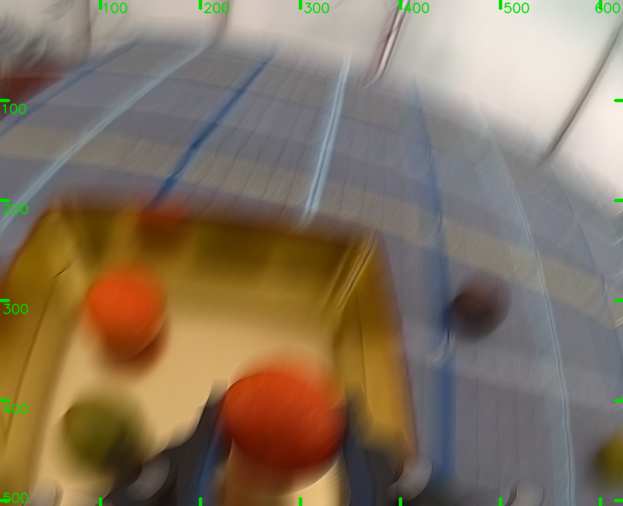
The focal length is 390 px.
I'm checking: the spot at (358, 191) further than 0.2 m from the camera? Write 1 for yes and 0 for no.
1
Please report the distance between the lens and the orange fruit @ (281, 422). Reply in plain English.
Around 0.092 m.
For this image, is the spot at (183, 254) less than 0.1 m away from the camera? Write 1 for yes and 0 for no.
0
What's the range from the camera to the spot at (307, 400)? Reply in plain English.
It's about 0.097 m away.
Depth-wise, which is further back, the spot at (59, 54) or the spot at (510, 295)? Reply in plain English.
That would be the spot at (59, 54).
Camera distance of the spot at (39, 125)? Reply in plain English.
The camera is 0.289 m from the spot at (39, 125).
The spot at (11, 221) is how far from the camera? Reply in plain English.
It's 0.208 m away.
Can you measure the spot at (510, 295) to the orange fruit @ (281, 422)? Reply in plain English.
roughly 0.254 m
